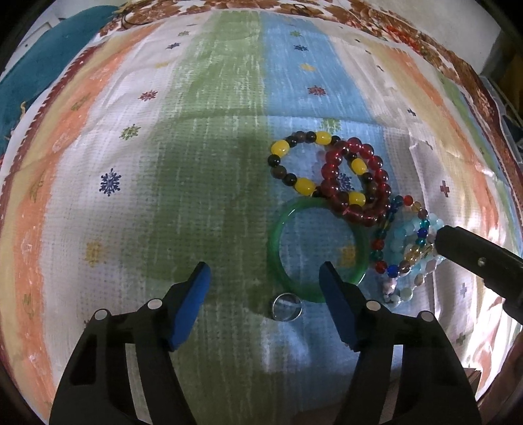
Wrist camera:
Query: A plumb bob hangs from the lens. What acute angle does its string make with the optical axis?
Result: 22°.
